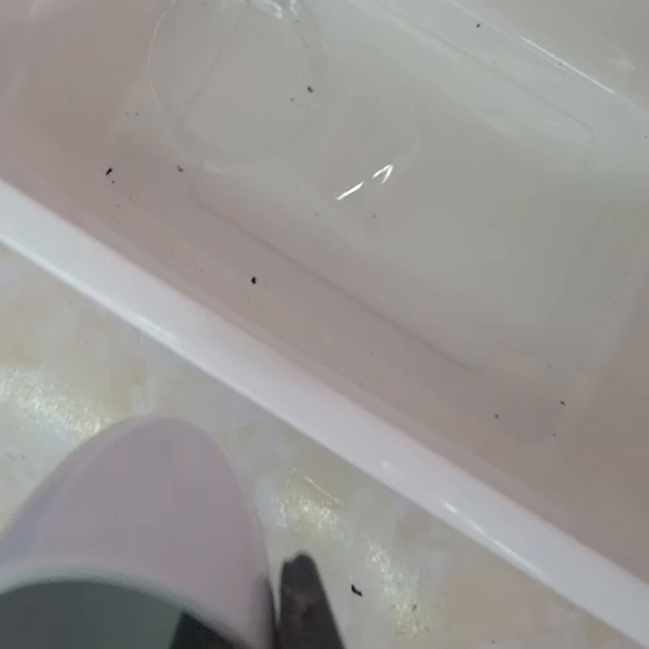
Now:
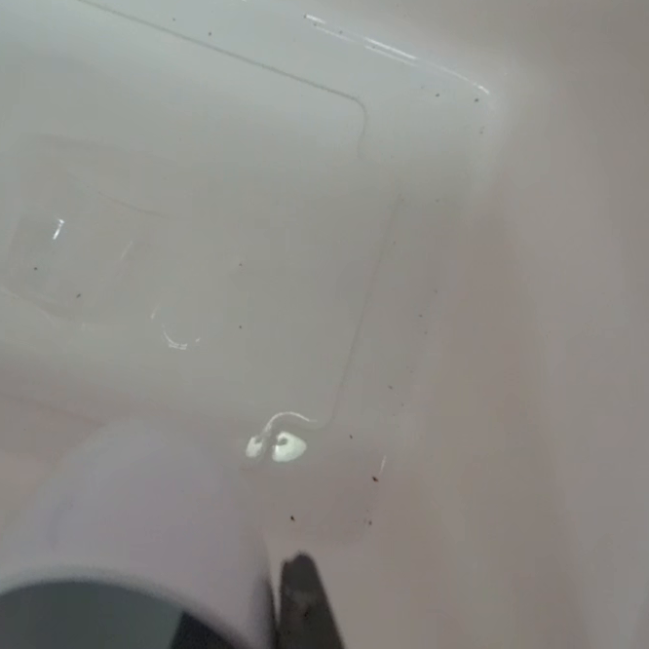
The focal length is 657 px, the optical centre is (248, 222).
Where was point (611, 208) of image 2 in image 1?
out of view
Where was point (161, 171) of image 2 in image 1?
[445, 145]
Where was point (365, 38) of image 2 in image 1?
[600, 88]
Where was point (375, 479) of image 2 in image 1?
[563, 403]
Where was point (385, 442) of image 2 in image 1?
[574, 377]
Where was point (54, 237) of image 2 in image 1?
[364, 172]
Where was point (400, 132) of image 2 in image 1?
[616, 156]
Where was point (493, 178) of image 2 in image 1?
out of view
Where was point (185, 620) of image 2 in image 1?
on the gripper
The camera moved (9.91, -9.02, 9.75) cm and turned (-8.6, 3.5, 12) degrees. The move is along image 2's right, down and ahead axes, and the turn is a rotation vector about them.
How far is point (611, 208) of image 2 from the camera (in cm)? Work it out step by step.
In image 1: out of view, so can't triangulate
Depth by eye ≈ 17.6 cm
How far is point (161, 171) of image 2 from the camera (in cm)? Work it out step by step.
In image 1: (445, 145)
Lens distortion: small
With the camera's turn undone = (445, 145) rotated by (8.6, -3.5, -12) degrees = (377, 9)
Shift in x = 377 − 161 = 216 px
Pixels from centre = 377 − 248 = 129 px
Depth = (focal length × move right − pixels from centre × move ahead) / shift = (657 × 9.91 − 129 × 9.75) / 216 = (6510.87 − 1257.75) / 216 = 5253.12 / 216 = 24.3 cm
